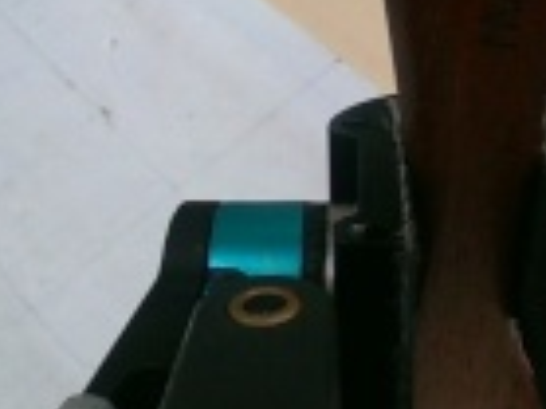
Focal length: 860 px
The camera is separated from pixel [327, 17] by 22 in.
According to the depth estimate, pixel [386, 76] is 21 in from the camera.
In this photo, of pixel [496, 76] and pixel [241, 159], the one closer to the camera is pixel [496, 76].
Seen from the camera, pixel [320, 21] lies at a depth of 22 in.
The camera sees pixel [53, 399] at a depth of 18 in.
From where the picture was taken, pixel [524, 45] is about 3 in away.
